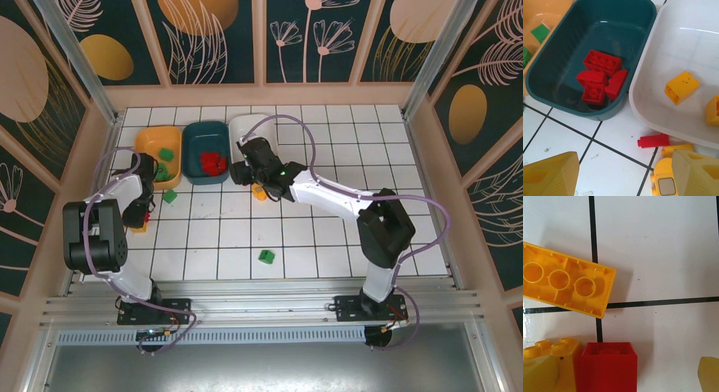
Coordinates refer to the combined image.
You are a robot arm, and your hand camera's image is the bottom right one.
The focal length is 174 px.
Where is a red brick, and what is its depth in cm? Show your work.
Position in the image: (607, 371)
Edges: (578, 374), (637, 374)
Size in the image = 637 - 578 = 59 px
Real size ≈ 3.1 cm
Distance = focal length · real size / size in the image = 174 · 3.1 / 59 = 9.1 cm
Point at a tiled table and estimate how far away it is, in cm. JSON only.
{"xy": [661, 248], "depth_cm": 13.2}
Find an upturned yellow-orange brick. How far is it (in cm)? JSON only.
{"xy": [556, 279], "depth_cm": 10.8}
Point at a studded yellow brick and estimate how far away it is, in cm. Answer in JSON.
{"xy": [558, 349], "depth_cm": 9.5}
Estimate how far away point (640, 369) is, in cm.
12.9
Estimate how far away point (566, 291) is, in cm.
11.1
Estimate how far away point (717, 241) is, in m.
0.136
